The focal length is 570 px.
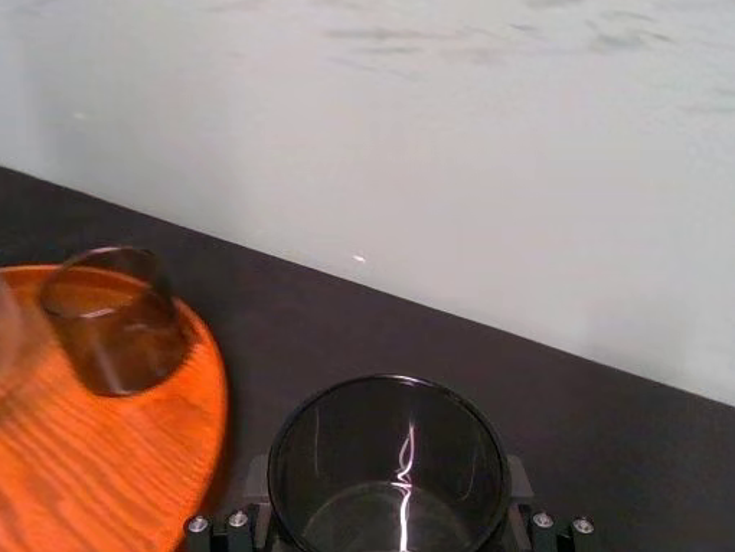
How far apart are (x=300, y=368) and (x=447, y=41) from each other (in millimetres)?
194

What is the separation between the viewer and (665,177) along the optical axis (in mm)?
268

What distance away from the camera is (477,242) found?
0.34 m

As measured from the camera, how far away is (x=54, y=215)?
52.0 centimetres

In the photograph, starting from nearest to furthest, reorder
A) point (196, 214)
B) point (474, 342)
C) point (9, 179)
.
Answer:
point (474, 342), point (196, 214), point (9, 179)

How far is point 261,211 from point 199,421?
0.617 feet

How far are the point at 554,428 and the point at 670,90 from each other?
166 millimetres

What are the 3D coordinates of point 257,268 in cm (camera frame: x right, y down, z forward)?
(-8.2, -0.5, 42.3)

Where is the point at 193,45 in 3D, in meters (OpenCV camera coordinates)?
(-0.117, -0.155, 0.387)

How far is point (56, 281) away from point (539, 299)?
274mm

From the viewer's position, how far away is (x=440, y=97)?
31.0cm

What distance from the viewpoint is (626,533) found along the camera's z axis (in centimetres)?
23.2

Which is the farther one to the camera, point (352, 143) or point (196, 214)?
point (196, 214)

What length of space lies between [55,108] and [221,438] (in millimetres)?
400

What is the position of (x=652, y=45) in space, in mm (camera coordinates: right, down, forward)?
(122, -99, 246)

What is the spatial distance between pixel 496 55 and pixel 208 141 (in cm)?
23.2

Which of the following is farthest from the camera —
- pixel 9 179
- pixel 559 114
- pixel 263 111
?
pixel 9 179

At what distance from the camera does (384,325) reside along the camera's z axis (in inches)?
14.09

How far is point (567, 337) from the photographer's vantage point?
338 mm

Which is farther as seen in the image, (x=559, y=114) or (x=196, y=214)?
(x=196, y=214)

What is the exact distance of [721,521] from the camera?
0.23m

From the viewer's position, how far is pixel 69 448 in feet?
0.93

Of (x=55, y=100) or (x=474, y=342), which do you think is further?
(x=55, y=100)
